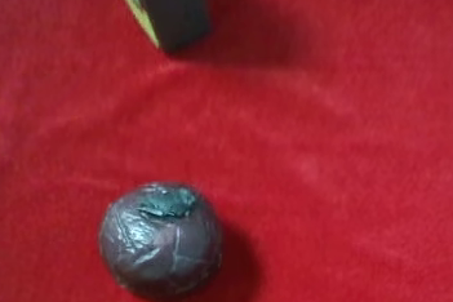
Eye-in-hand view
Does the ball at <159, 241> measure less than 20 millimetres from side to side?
No.
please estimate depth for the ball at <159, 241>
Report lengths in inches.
14.2
